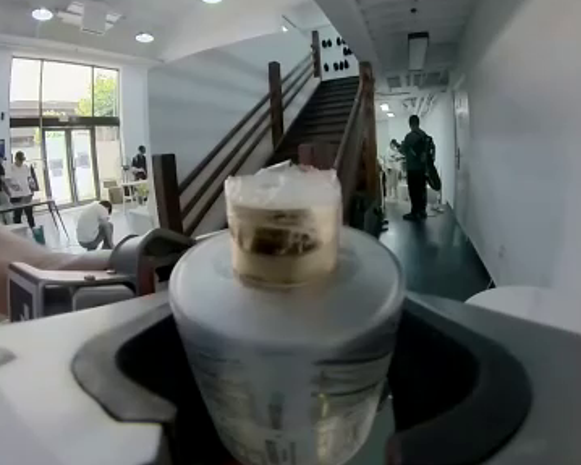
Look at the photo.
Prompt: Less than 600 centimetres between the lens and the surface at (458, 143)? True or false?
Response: True

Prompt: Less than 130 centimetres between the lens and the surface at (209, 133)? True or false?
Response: False

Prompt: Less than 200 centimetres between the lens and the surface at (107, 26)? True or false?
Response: False

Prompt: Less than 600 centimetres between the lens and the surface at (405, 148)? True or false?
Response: True

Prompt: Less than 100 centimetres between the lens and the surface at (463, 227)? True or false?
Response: False

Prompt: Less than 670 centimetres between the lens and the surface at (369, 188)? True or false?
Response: True

